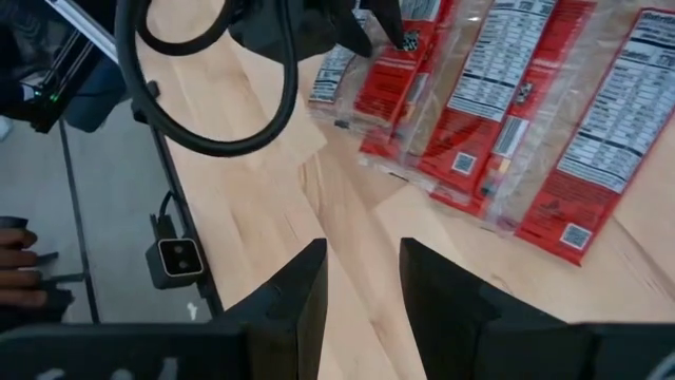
the popcorn bag @ (575, 165) lateral side relative to the gripper ... right
forward distance from the jaw tips along the gripper's pointing direction to the popcorn bag @ (575, 165) (inches) ... 4.4
